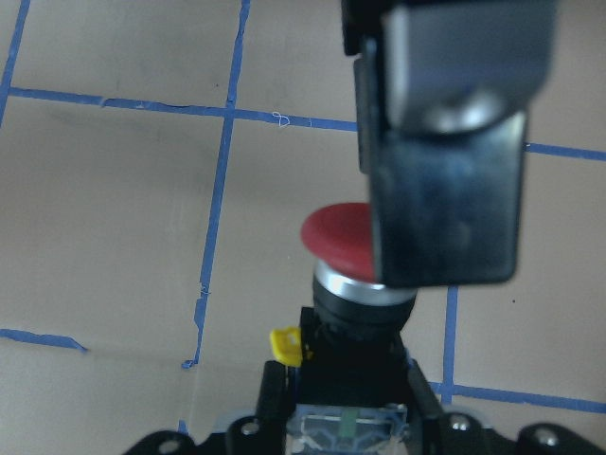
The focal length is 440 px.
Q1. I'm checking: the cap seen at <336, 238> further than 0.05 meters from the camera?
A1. Yes

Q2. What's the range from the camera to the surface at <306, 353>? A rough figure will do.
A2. 0.13 meters

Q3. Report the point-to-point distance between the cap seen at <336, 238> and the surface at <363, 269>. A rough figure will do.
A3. 0.01 meters

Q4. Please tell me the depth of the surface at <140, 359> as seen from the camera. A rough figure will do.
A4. 0.41 meters

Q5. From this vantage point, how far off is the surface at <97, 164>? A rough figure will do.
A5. 0.45 meters

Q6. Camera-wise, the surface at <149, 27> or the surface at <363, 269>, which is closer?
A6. The surface at <363, 269>

